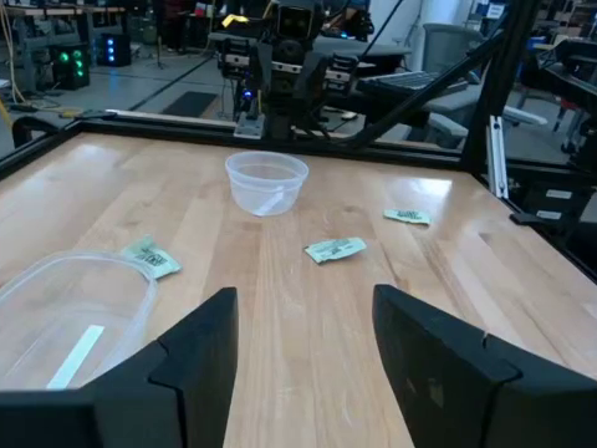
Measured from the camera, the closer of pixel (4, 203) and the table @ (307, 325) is the table @ (307, 325).
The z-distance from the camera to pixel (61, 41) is 3563 millimetres.
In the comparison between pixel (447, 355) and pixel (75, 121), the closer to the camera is pixel (447, 355).
